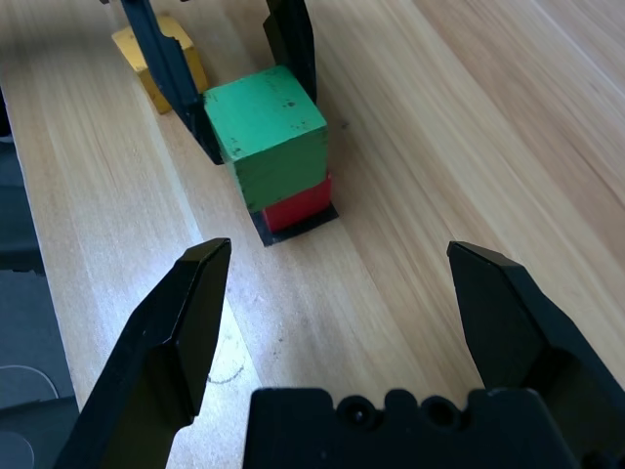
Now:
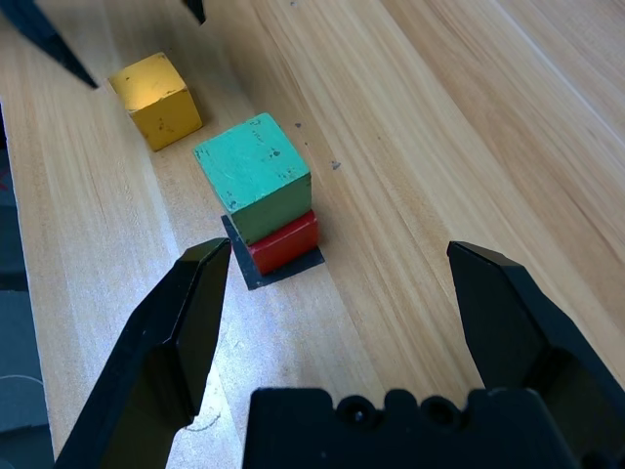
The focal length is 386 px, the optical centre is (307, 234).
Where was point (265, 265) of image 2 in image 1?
[279, 221]
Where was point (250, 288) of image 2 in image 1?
[266, 245]
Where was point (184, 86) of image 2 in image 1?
[190, 43]
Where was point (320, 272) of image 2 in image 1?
[335, 226]
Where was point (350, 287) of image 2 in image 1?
[365, 241]
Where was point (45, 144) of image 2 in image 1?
[46, 109]
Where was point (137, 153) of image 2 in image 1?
[142, 116]
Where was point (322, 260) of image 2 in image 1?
[336, 215]
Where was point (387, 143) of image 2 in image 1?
[394, 101]
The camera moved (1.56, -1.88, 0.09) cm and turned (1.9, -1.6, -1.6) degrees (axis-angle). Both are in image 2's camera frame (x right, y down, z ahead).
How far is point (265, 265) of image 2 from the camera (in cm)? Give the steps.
Same point in image 1: (279, 221)
Lens distortion: small
With the camera's turn undone = (279, 221) rotated by (-1.9, 1.6, 1.6) degrees = (290, 233)
Disparity in y = 233 − 265 = -32 px
Pixels from centre = 233 − 234 = -1 px
Depth = (focal length × move down − pixels from centre × move ahead) ÷ disparity = (386 × (-1.88) − (-1) × 0.09) ÷ (-32) = (-725.68 − (-0.09)) ÷ (-32) = -725.59 ÷ (-32) = 22.7 cm
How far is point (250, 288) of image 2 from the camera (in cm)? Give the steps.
Same point in image 1: (266, 245)
Lens distortion: small
With the camera's turn undone = (266, 245) rotated by (-1.9, 1.6, 1.6) degrees = (276, 257)
Disparity in y = 257 − 288 = -31 px
Pixels from centre = 257 − 234 = 23 px
Depth = (focal length × move down − pixels from centre × move ahead) ÷ disparity = (386 × (-1.88) − 23 × 0.09) ÷ (-31) = (-725.68 − 2.07) ÷ (-31) = -727.75 ÷ (-31) = 23.5 cm
